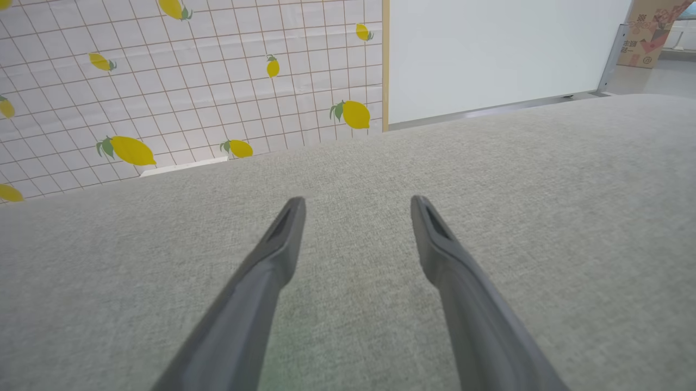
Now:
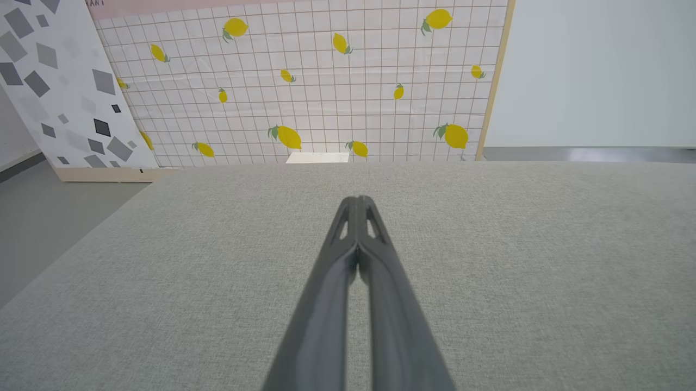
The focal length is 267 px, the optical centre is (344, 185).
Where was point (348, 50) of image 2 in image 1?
[185, 14]
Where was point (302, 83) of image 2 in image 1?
[128, 69]
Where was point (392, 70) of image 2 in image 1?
[256, 37]
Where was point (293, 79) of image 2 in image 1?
[113, 65]
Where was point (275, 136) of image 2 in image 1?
[110, 152]
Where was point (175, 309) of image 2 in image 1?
out of view
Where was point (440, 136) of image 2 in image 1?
[338, 117]
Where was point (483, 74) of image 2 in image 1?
[370, 34]
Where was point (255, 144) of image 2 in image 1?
[84, 170]
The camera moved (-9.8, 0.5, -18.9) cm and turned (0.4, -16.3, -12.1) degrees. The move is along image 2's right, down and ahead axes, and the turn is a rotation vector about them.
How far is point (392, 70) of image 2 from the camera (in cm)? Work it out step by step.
Match in image 1: (256, 37)
Lens distortion: small
With the camera's turn undone = (256, 37) rotated by (-0.4, 16.3, 12.1) degrees = (366, 38)
Shift in y = 38 − 70 = -32 px
Pixels from centre = 38 − 185 = -147 px
Depth = (focal length × move down − pixels from centre × move ahead) / shift = (267 × 0.5 − (-147) × (-18.9)) / (-32) = (133.5 − 2778.3) / (-32) = -2644.8 / (-32) = 82.7 cm
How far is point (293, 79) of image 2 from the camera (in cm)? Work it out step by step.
Match in image 1: (113, 65)
Lens distortion: too large to triangulate
Depth ≈ 86.2 cm
